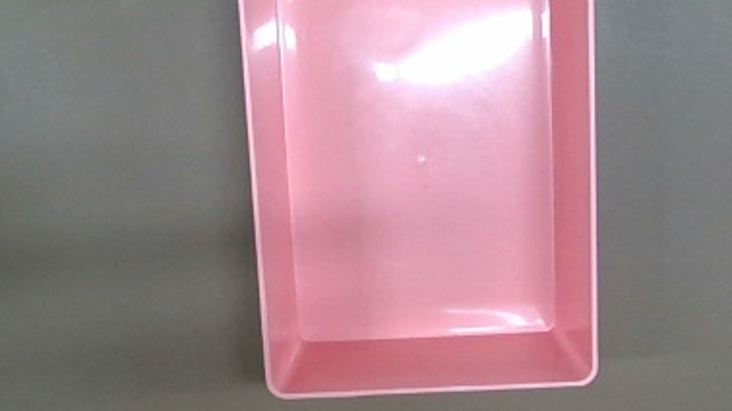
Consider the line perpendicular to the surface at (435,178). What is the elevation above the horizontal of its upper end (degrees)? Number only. 90
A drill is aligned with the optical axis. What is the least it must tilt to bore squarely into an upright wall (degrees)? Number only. 81
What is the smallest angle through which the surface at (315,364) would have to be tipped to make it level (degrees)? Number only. 86
